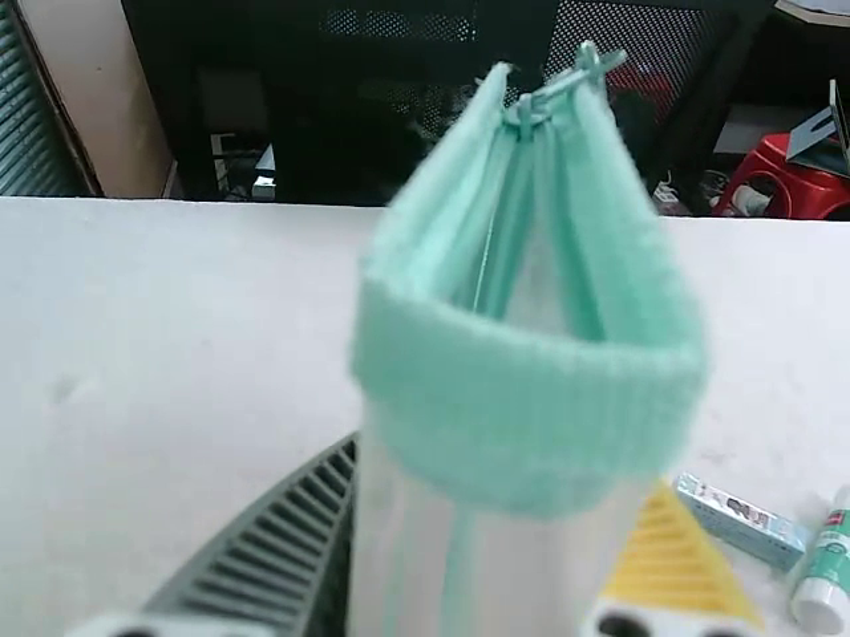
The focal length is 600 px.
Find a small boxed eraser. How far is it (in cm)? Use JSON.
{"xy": [737, 522], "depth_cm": 27.0}
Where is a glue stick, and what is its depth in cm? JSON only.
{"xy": [824, 575], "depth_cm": 25.0}
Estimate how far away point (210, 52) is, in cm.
128.4
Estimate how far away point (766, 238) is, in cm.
49.8
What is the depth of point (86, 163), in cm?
89.0
